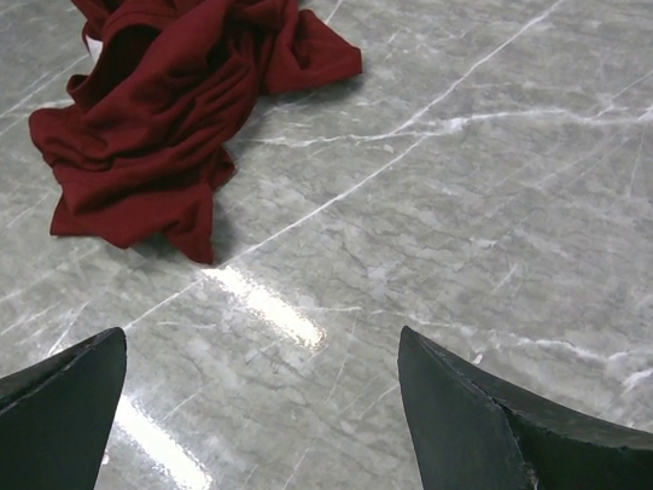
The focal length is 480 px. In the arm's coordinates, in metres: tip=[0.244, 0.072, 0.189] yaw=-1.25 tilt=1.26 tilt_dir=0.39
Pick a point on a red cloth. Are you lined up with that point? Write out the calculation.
Red cloth: pixel (136, 155)
Spot straight below the gripper: (322, 410)
Error right in the image ≈ -0.135 m
Error up in the image ≈ 0.191 m
Image right, in the arm's axes = (cos(yaw), sin(yaw)) = (cos(-1.25), sin(-1.25)) = (0.315, -0.949)
Image up, in the arm's axes = (-sin(yaw), cos(yaw)) = (0.949, 0.315)
Move = error right × image right + error up × image up = -0.135 × (0.315, -0.949) + 0.191 × (0.949, 0.315) = (0.139, 0.188) m
Goal = tip + move = (0.244, 0.072) + (0.139, 0.188) = (0.383, 0.260) m
Distance to move = √(0.139² + 0.188²) = 0.234 m
Lined up (within 0.02 m)? 0.234 ≥ 0.02, so no
